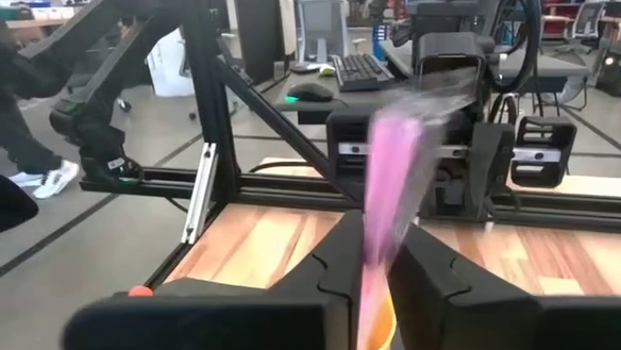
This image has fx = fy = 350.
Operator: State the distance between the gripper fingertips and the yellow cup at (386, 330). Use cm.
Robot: ~16.1 cm
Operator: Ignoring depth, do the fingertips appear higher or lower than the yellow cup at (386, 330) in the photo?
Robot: higher
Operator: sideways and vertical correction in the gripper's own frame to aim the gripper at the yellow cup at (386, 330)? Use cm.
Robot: 2.0 cm to the right, 13.4 cm down
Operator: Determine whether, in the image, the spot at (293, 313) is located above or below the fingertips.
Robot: below
